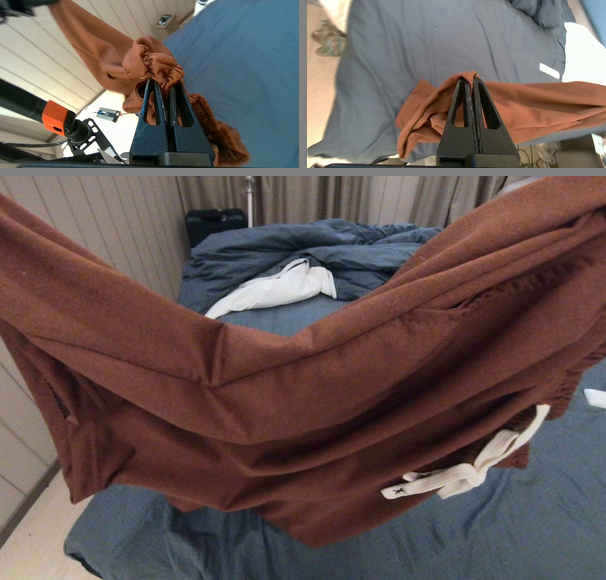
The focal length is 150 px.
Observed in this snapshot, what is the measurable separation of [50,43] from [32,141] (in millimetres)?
1065

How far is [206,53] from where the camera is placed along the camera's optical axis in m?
0.667

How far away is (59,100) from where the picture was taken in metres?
1.531

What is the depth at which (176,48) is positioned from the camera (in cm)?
74.4

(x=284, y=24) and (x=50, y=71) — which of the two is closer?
(x=284, y=24)

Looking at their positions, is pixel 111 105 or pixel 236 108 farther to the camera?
pixel 111 105

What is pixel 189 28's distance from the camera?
77.5 centimetres

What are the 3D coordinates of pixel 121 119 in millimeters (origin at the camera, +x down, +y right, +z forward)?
(352, -279, 1480)

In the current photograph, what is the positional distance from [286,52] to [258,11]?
0.270 metres

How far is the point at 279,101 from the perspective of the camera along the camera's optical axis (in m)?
0.448

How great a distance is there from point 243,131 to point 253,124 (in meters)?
0.039

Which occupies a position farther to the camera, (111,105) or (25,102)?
(111,105)

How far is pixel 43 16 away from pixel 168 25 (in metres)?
1.059

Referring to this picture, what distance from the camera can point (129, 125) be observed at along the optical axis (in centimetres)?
139.8

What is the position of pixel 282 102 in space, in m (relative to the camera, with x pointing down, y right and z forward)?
(0.056, 0.401, 0.443)

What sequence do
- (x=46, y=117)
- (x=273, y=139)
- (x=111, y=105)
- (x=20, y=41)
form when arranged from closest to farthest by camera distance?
1. (x=273, y=139)
2. (x=46, y=117)
3. (x=20, y=41)
4. (x=111, y=105)

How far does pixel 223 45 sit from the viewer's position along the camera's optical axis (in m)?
0.658

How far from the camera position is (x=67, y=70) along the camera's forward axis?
4.599 feet

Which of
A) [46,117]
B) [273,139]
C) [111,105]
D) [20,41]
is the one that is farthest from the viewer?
[111,105]

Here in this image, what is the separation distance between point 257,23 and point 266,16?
0.053 metres

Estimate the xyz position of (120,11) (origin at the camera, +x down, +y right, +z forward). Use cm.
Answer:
(-62.2, -24.7, 126.4)

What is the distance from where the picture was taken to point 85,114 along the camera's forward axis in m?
1.744

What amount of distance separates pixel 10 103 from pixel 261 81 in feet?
2.648
